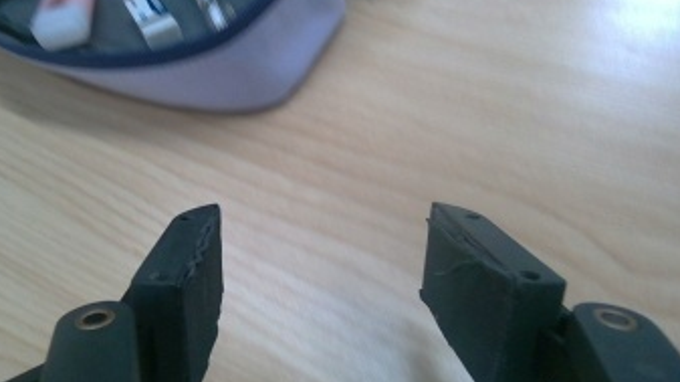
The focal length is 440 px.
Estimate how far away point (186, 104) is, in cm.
19.4
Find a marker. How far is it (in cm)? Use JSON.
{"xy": [67, 3], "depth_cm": 21.6}
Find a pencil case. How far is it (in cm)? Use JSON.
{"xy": [233, 65], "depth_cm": 17.0}
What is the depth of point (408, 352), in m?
0.122
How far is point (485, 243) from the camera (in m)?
0.080
